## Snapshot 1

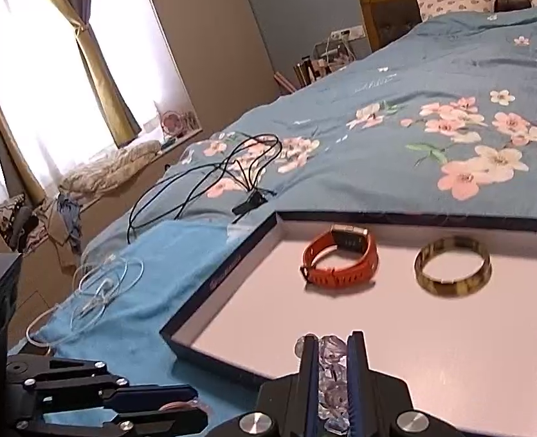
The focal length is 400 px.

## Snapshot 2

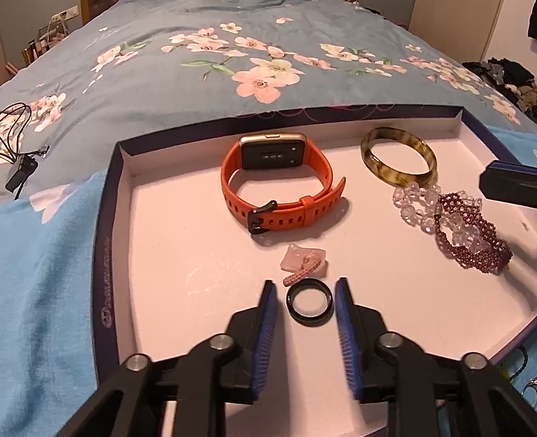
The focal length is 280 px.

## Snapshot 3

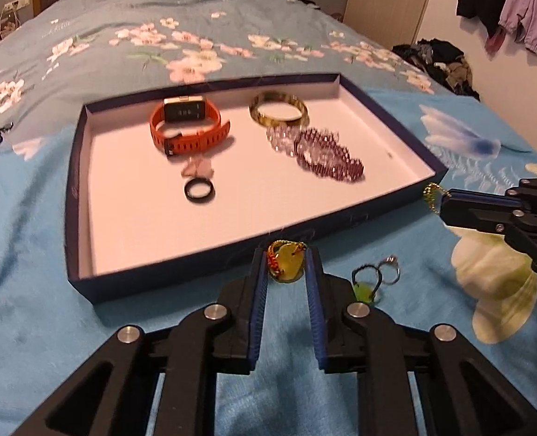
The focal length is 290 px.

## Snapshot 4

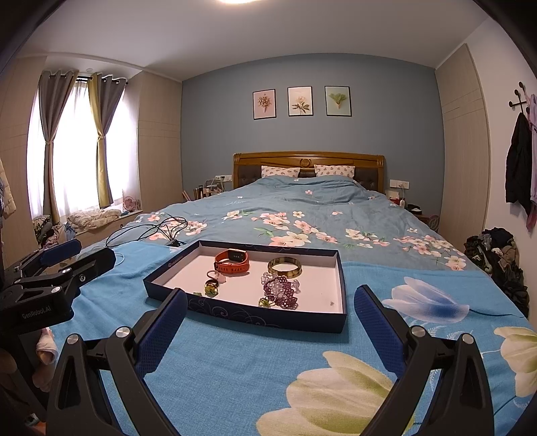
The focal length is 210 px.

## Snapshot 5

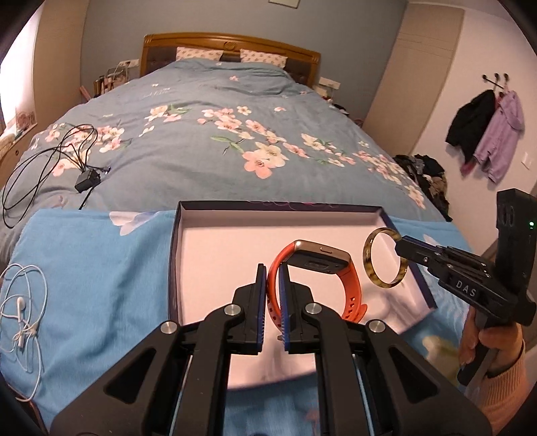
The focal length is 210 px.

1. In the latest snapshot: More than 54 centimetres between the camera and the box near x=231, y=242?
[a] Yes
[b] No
[b]
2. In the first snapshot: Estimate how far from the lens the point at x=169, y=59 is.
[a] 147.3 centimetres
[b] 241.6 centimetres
[b]
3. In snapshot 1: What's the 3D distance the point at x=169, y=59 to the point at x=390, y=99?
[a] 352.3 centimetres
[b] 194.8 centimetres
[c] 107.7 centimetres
[b]
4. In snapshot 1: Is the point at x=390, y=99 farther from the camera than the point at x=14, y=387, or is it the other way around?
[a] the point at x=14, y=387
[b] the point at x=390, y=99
[b]
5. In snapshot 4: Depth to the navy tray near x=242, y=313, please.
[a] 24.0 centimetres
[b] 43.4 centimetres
[a]
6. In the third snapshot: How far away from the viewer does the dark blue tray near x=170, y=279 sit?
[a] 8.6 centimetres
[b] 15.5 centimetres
[b]
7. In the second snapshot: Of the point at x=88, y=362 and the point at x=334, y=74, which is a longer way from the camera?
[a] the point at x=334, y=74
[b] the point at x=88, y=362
[a]
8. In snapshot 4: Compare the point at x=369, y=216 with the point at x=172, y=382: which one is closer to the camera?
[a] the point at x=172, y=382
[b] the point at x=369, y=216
[a]
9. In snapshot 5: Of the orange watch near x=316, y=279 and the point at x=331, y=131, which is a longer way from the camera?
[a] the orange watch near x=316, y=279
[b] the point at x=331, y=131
[b]
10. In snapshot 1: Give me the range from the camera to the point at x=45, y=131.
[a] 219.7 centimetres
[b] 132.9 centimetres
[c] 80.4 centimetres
[a]
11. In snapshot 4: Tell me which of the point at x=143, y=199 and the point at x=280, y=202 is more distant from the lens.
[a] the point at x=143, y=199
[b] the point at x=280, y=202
[a]
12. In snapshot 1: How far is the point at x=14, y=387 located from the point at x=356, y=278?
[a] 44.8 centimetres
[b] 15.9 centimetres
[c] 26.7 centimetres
[c]
